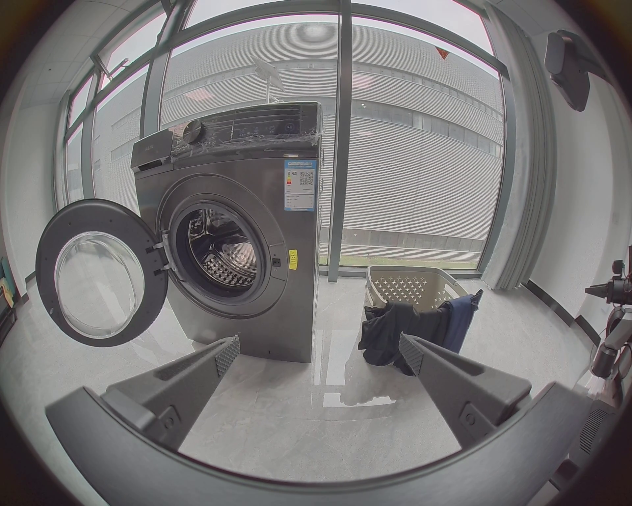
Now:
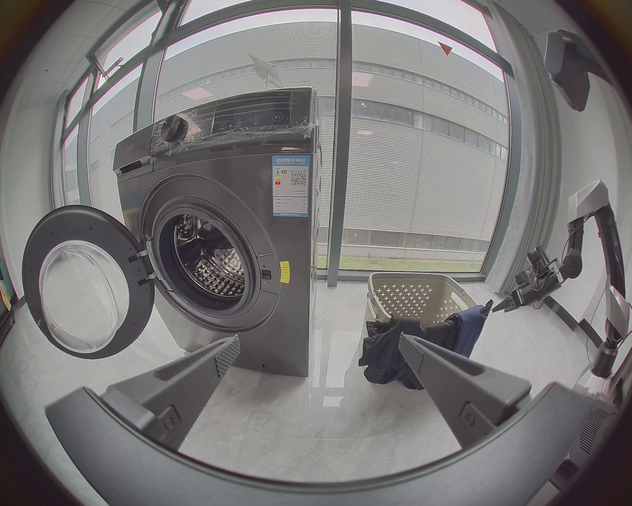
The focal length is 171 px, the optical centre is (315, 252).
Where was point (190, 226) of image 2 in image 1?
[199, 223]
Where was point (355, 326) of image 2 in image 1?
[354, 318]
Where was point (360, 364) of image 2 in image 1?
[360, 347]
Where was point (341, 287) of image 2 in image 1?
[341, 282]
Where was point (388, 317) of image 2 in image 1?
[384, 303]
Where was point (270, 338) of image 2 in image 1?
[277, 323]
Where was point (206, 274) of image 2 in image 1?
[215, 267]
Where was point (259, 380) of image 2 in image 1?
[265, 367]
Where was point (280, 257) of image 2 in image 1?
[289, 246]
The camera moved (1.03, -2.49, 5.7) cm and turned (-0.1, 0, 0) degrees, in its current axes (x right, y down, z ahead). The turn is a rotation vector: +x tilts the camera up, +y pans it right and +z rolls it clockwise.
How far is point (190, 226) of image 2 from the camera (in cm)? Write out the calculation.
Same point in image 1: (199, 223)
Lens distortion: too large to triangulate
Depth ~ 63.4 cm
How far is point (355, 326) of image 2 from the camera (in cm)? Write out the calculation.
Same point in image 1: (354, 318)
Lens distortion: small
Corrected for the turn = (354, 318) rotated by (0.1, 0, 0) degrees = (354, 318)
Disparity in y = 318 - 326 = -8 px, too small to triangulate
Depth ~ 81.4 cm
